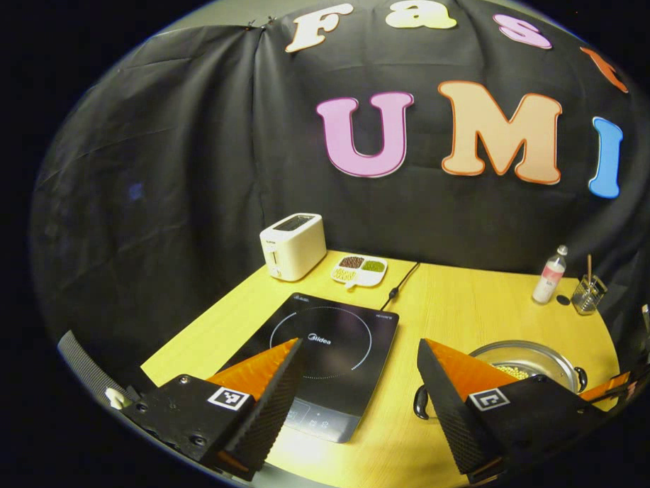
[request] Find the real distance, not the image one, between the point at (466,203) and the divided snack dish at (359,270). (Unit: inches) Format: JSON
[reply] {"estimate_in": 14.8}
[request] what is distance between the bottle at (550,274) and the black induction cooktop at (341,327)
(Unit: inches) Format: JSON
[reply] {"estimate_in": 20.8}
[request] quick q: the divided snack dish at (359,270) under 10 inches from the cam? Format: JSON
[reply] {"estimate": false}
[request] What's the depth of the pot at (525,355) in this frame, in inches? Format: JSON
[reply] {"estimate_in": 8.3}
[request] Looking at this photo, is the black induction cooktop at (341,327) farther from the camera than the point at (377,347)? Format: JSON
[reply] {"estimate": true}
[request] How far does the white toaster at (293,245) sit from the pot at (525,355), in inches? Format: JSON
[reply] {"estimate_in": 23.5}
[request] Estimate depth: the white toaster at (293,245). (Unit: inches) Format: JSON
[reply] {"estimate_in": 24.0}
[request] Estimate the depth separation of the point at (308,217) relative to the point at (254,352). (Unit: inches) Format: JSON
[reply] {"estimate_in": 15.2}
